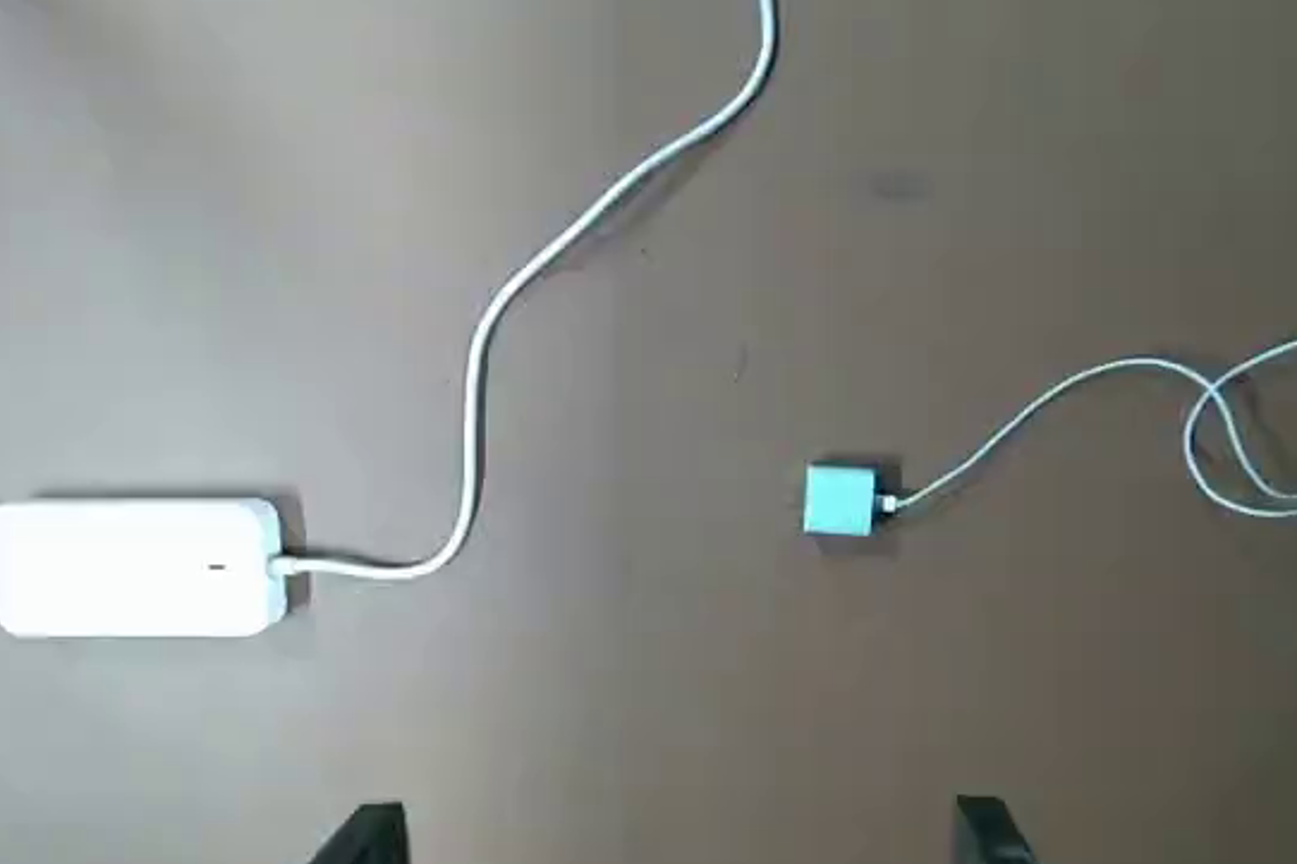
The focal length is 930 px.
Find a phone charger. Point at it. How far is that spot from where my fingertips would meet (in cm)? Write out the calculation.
Where the fingertips would meet: pixel (689, 807), depth ≈ 15.6 cm
Phone charger: pixel (84, 568), depth ≈ 60.3 cm
Ahead = object depth − fingertip depth = 60.3 − 15.6 = 44.7 cm
Right of the fingertips ≈ -42.2 cm
Down from the fingertips ≈ 0.2 cm
Distance = √(ahead² + right² + down²) = √(44.7² + (-42.2)² + 0.2²) = 61.5 cm
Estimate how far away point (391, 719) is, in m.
0.646
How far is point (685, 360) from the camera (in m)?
0.604
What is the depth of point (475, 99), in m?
0.579
